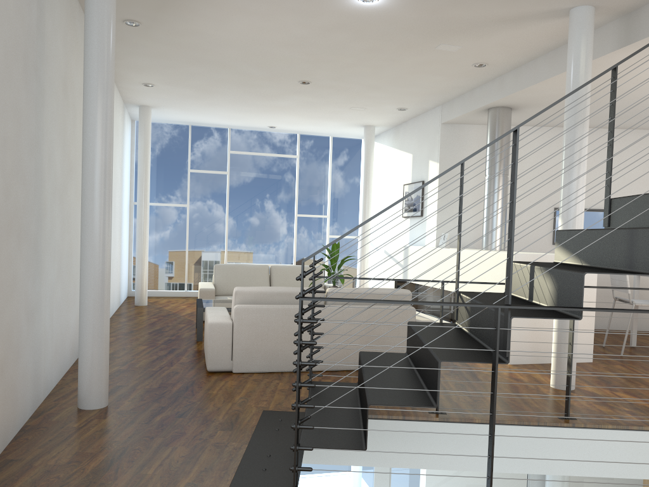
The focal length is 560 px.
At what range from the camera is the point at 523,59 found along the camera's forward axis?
4.55m

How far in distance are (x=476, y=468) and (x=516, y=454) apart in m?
0.22

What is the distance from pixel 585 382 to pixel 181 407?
2.66 metres

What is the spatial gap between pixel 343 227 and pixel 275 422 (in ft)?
19.4

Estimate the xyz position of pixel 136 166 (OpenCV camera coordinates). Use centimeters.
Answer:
(-258, -126, 772)

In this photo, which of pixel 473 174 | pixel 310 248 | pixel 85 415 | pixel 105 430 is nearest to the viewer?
pixel 105 430

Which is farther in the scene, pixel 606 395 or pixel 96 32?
pixel 606 395

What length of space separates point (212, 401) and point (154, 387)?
0.45 meters

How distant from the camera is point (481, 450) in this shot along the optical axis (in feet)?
9.60

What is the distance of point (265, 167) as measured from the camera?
8169 mm

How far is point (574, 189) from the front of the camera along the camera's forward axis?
11.5ft

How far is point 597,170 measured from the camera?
6.14 metres

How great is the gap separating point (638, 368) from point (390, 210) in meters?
3.89

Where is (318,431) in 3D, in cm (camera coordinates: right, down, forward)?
(-2, 67, 219)

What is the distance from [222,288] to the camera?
626cm

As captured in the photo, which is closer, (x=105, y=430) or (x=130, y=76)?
(x=105, y=430)

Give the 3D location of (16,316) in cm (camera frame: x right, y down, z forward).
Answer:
(-134, 25, 245)

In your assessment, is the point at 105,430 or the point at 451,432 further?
the point at 451,432

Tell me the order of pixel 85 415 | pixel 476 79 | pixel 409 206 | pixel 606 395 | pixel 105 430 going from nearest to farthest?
pixel 105 430
pixel 85 415
pixel 606 395
pixel 476 79
pixel 409 206

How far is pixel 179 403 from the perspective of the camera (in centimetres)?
301

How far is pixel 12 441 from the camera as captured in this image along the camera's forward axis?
7.89ft

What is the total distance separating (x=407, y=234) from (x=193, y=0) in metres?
4.09

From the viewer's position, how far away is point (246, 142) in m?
8.08
